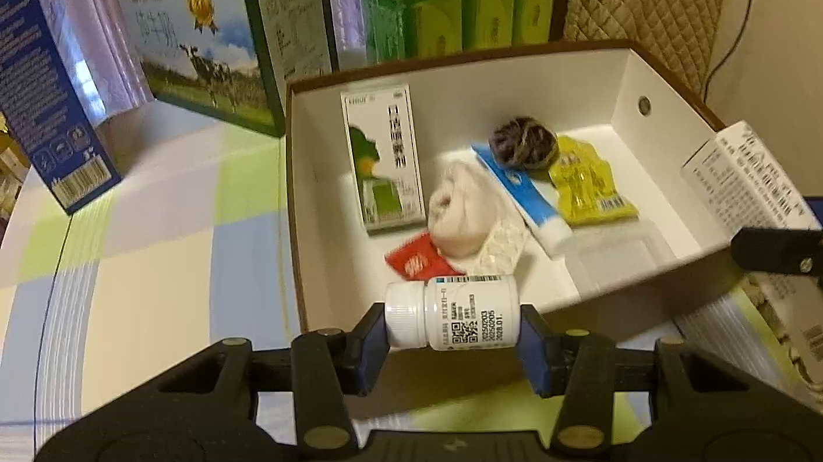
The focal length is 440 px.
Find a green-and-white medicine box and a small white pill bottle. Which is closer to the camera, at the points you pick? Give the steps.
Green-and-white medicine box: at (380, 124), depth ≈ 34.0 cm
Small white pill bottle: at (444, 313), depth ≈ 14.1 cm
Depths: 14.1 < 34.0
Answer: small white pill bottle
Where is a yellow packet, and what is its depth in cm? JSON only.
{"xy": [583, 182], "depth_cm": 40.0}
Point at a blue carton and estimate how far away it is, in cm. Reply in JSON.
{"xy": [85, 169], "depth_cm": 36.3}
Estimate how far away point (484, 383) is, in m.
0.269
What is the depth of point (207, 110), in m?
0.480
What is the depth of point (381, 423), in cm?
27.1
